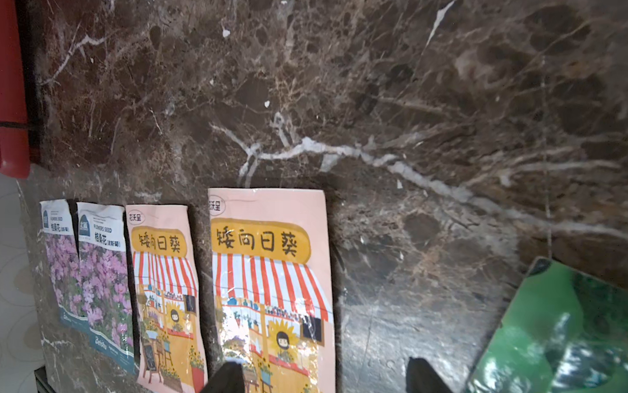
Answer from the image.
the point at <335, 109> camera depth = 16 cm
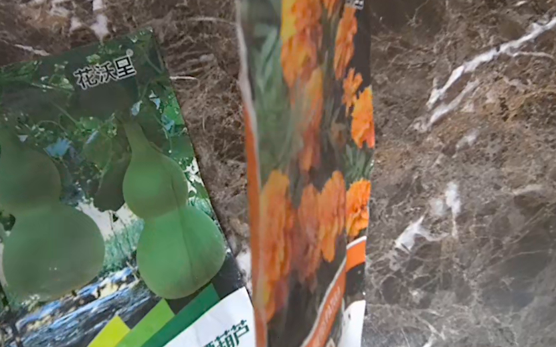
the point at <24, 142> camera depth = 20 cm
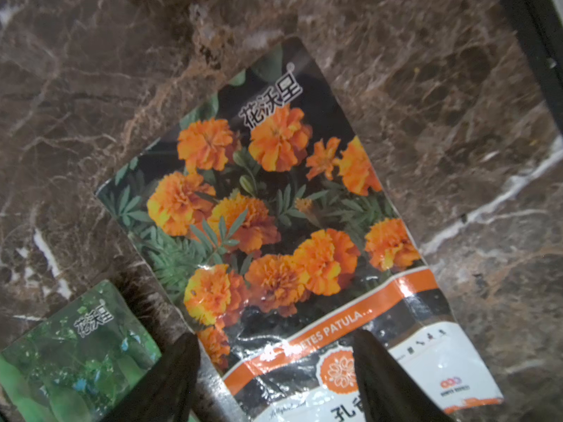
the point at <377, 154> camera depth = 10 cm
